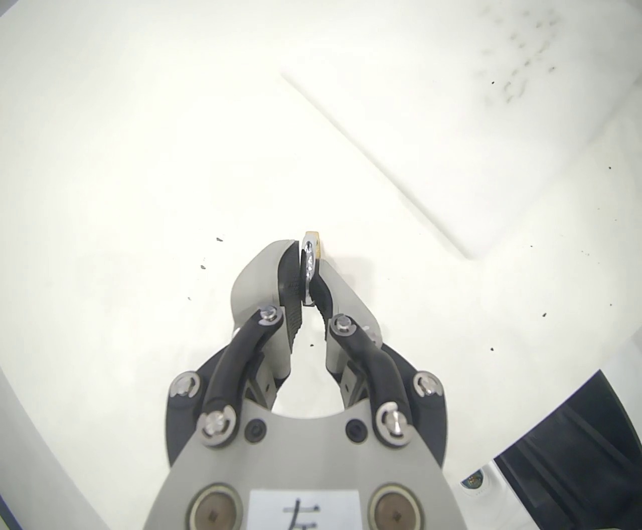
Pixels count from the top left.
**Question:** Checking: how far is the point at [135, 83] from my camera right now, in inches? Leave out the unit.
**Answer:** 6.9

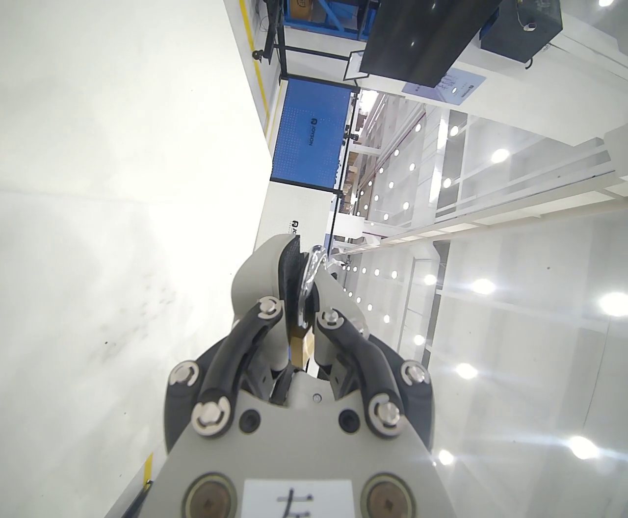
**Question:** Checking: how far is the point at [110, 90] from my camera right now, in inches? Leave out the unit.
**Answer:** 5.5

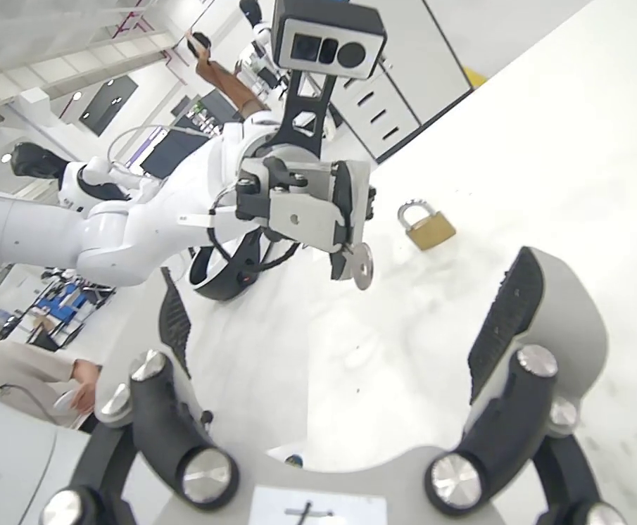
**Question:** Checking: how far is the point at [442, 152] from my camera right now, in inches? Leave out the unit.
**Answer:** 18.3

